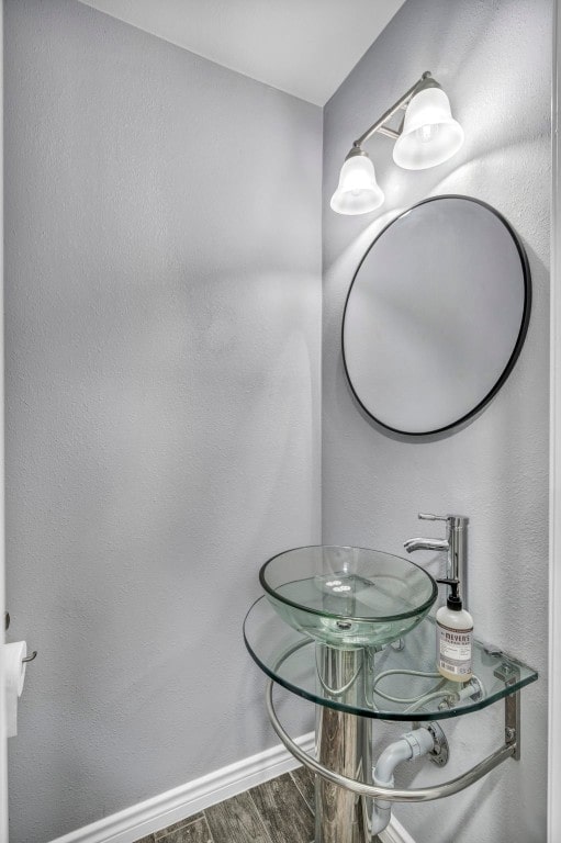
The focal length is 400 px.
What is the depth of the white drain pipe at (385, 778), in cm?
91.9
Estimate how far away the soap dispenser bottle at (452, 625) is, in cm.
81.5
